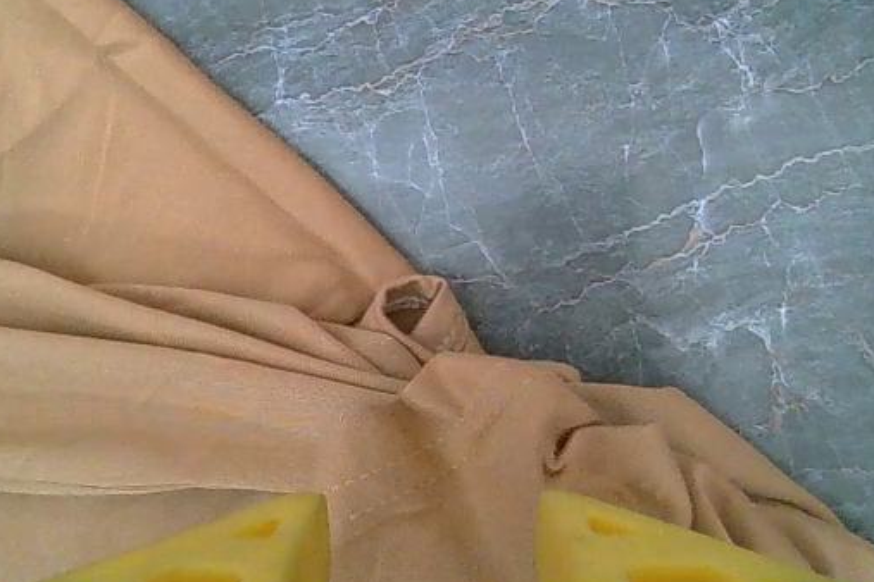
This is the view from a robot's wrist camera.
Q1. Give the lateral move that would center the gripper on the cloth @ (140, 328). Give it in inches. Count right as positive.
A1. -3.1

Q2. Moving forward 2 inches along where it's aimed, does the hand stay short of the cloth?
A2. yes

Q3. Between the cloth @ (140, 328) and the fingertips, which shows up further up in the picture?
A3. the cloth @ (140, 328)

